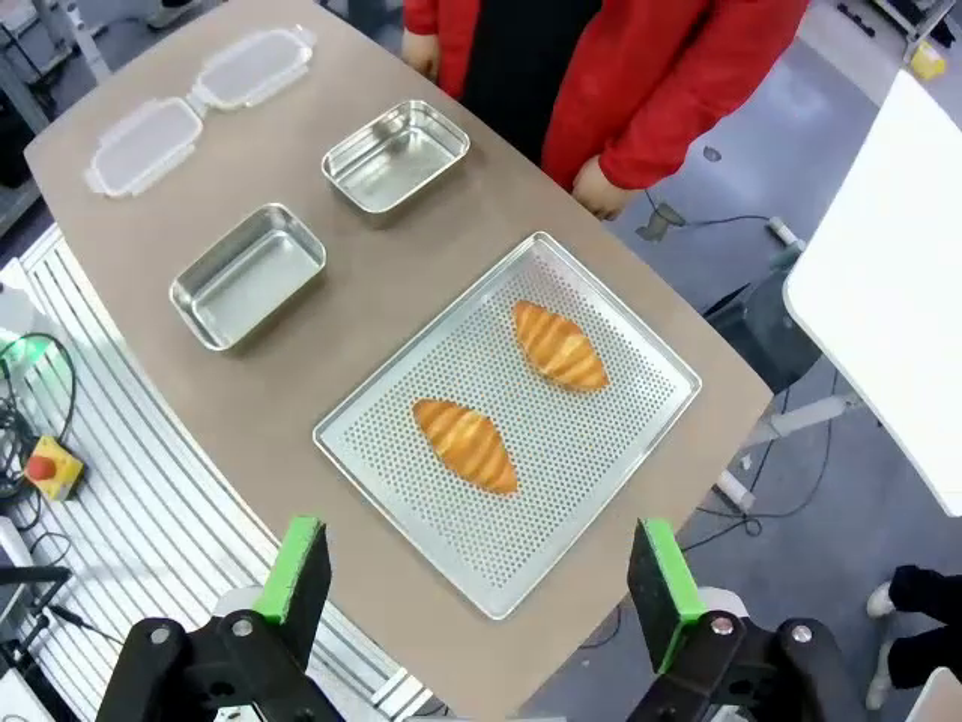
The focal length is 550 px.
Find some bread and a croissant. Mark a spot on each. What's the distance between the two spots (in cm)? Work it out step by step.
Bread: pixel (466, 439), depth ≈ 59.1 cm
Croissant: pixel (559, 352), depth ≈ 63.6 cm
Difference in the image plane ≈ 14.5 cm
Depth difference = 63.6 - 59.1 = 4.5 cm
Straight-line distance = sqrt(difference in the image plane^2 + depth difference^2) = sqrt(14.5^2 + 4.5^2) = 15.2 cm
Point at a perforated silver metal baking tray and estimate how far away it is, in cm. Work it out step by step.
Location: (576, 444)
Opposite edges: (424, 329), (602, 507)
Span in pixels = sqrt((602 - 424)^2 + (507 - 329)^2) = 252 px
True span ≈ 30.8 cm
Distance from the camera = focal length * true span / span in pixels = 550 * 30.8 / 252 = 67.2 cm
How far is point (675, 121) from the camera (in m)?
0.617
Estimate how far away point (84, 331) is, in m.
0.743
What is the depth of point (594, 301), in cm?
71.2
